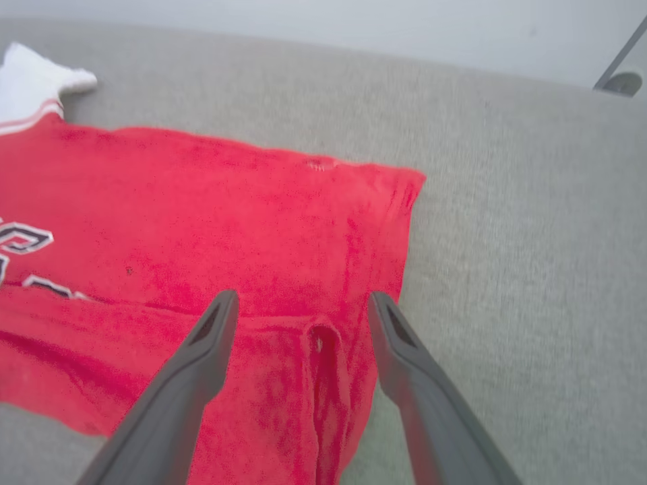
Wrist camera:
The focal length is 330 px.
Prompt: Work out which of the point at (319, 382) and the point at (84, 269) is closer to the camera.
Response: point at (319, 382)

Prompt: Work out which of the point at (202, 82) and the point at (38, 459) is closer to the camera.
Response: point at (38, 459)

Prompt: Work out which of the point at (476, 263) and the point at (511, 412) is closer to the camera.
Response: point at (511, 412)

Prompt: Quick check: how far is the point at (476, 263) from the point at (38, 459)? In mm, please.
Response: 274

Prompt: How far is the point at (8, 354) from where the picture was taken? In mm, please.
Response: 165

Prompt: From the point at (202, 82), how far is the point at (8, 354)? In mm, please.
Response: 252

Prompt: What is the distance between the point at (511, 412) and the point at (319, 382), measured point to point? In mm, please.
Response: 98

